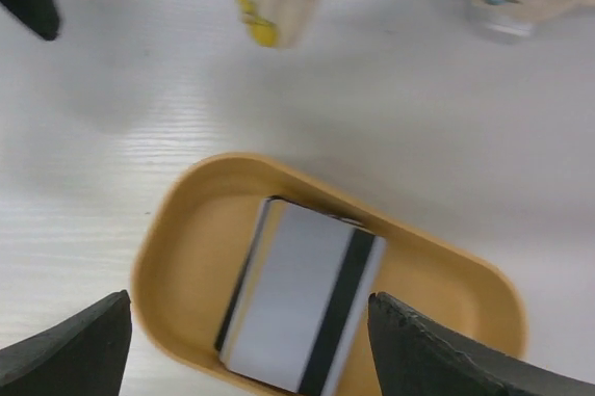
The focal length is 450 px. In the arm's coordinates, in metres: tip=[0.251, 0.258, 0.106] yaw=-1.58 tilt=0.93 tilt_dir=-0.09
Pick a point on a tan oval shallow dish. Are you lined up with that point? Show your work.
Tan oval shallow dish: at (434, 276)
Where the gripper would land if lowered straight down: (232, 288)
Error right in the picture ~ 0.113 m
Error up in the picture ~ 0.005 m
Picture right, in the arm's axes = (cos(yaw), sin(yaw)) = (cos(-1.58), sin(-1.58)) = (-0.009, -1.000)
Picture up, in the arm's axes = (-sin(yaw), cos(yaw)) = (1.000, -0.009)
Move = error right * picture right + error up * picture up = 0.113 * (-0.009, -1.000) + 0.005 * (1.000, -0.009) = (0.004, -0.113) m
Target = tip + move = (0.251, 0.258) + (0.004, -0.113) = (0.255, 0.145) m
Length of the move = sqrt(0.004**2 + (-0.113)**2) = 0.113 m
Lined up (within 0.02 m)? 0.113 >= 0.02, so no
